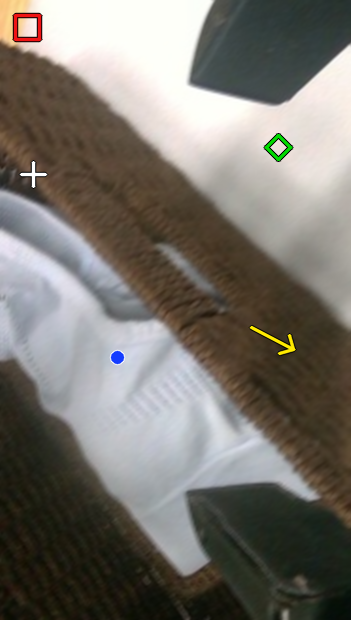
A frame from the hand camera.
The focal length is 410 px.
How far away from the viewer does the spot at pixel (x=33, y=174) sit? around 15.9 centimeters
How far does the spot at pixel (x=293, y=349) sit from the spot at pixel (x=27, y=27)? around 30.7 centimeters
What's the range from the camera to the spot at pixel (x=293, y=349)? around 16.4 centimeters
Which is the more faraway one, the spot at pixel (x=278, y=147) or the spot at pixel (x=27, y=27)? the spot at pixel (x=27, y=27)
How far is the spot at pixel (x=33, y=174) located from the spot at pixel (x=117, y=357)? around 10.1 centimeters
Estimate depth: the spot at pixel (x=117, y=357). around 22.1 centimeters
